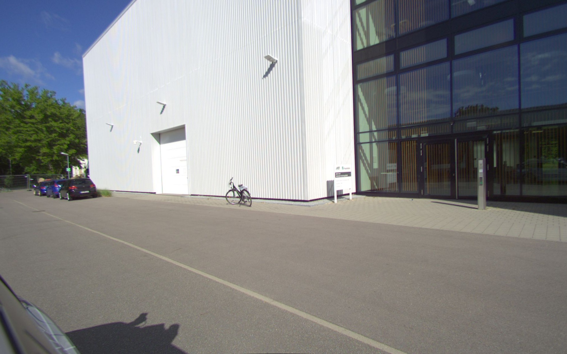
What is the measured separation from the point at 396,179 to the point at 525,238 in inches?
304

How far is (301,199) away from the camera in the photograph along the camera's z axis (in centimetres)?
1191

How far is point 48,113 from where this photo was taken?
4241 centimetres

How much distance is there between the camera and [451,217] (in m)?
7.82

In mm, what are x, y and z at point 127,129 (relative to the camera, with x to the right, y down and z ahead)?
(-12654, -3735, 24512)

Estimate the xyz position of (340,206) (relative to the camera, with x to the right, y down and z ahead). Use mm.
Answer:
(2250, 1092, 10801)

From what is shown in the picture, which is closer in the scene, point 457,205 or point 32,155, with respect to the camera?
point 457,205

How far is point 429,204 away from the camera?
34.0 ft

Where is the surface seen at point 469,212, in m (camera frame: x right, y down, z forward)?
(5.39, 1.01, 8.35)

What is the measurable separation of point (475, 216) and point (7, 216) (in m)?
18.0

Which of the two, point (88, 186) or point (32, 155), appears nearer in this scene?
point (88, 186)

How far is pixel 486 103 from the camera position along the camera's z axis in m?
10.6

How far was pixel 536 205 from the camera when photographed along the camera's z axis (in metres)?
9.16

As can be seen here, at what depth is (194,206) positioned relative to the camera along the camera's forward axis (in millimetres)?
13239

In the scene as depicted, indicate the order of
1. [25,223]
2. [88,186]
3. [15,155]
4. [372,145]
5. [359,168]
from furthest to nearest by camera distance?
1. [15,155]
2. [88,186]
3. [372,145]
4. [359,168]
5. [25,223]

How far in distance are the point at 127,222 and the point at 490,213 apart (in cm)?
1099

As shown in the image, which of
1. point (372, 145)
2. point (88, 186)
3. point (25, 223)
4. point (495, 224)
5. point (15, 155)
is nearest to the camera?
point (495, 224)

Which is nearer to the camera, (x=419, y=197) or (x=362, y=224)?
(x=362, y=224)

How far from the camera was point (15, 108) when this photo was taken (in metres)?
41.3

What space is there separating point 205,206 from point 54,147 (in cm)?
4396

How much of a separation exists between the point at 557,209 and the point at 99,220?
14596 mm

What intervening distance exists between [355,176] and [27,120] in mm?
47408

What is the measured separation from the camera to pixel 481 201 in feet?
34.4
